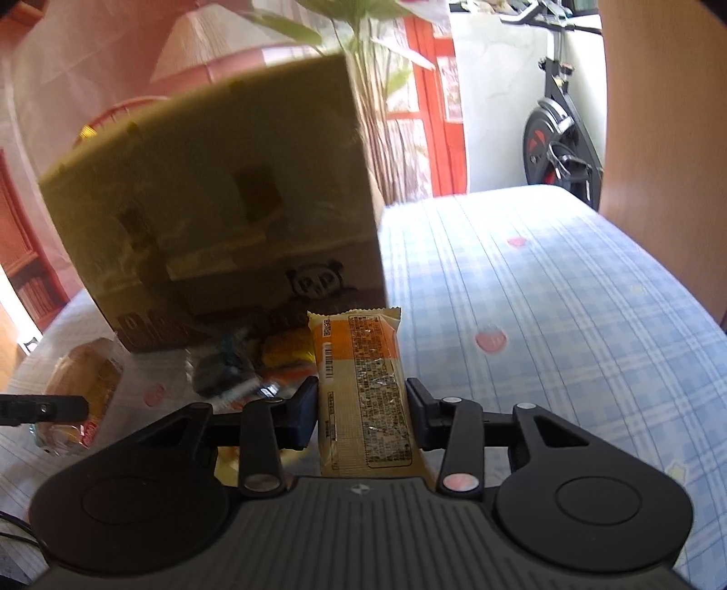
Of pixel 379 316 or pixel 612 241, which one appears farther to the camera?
pixel 612 241

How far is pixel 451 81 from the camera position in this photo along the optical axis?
57.6 cm

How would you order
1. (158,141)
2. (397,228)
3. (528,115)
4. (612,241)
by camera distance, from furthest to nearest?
(528,115)
(397,228)
(612,241)
(158,141)

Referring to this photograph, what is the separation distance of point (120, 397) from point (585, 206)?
627mm

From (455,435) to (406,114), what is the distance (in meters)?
0.665

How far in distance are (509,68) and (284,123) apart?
1579mm

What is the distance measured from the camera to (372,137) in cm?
60.8

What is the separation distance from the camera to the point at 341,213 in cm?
22.7

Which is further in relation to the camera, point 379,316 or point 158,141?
point 158,141

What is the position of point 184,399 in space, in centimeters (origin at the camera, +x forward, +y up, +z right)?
(25.2, -8.3, -14.8)

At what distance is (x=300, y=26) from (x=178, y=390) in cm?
62.0

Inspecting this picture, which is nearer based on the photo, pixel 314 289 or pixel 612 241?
pixel 314 289

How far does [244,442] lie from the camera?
7.0cm

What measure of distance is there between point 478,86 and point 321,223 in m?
1.514

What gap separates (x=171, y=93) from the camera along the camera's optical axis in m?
0.473

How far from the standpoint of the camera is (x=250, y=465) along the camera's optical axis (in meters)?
0.061

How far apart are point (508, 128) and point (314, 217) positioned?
1.553m

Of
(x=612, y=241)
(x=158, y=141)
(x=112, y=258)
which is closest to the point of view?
(x=158, y=141)

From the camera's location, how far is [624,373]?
0.184 m

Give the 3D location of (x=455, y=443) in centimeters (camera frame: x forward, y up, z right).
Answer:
(7.1, -3.2, 2.2)

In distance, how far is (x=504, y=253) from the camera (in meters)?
0.333

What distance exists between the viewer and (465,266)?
0.326 meters

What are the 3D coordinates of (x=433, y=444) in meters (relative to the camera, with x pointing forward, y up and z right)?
(0.096, -0.044, 0.023)
